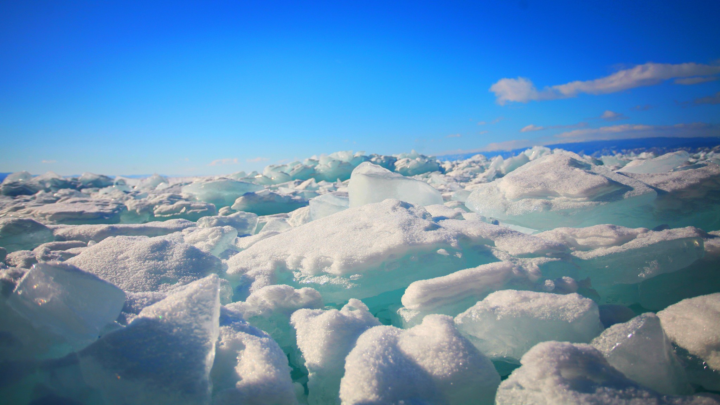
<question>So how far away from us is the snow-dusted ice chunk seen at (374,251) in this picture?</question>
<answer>approximately 101.1 centimetres</answer>
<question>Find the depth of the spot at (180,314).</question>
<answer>approximately 69.2 centimetres</answer>
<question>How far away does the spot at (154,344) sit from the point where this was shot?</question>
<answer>approximately 65.5 centimetres</answer>
